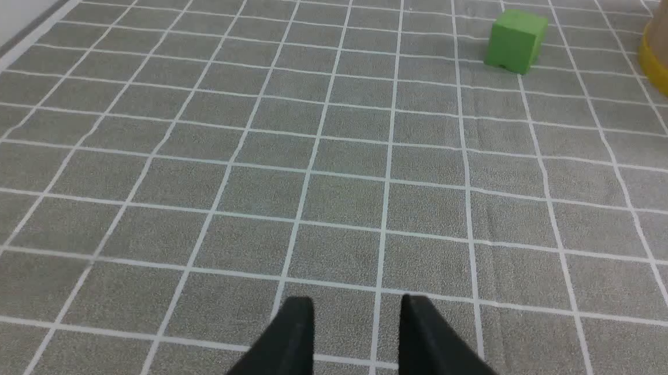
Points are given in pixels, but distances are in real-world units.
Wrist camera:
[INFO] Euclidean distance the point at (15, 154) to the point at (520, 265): 0.299m.
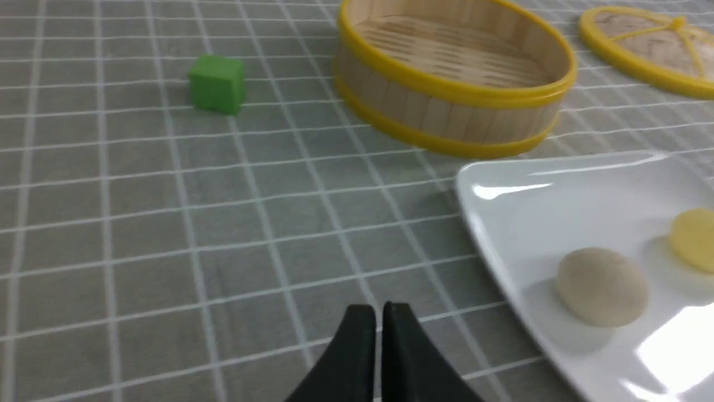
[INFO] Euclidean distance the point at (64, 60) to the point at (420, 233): 0.344m.
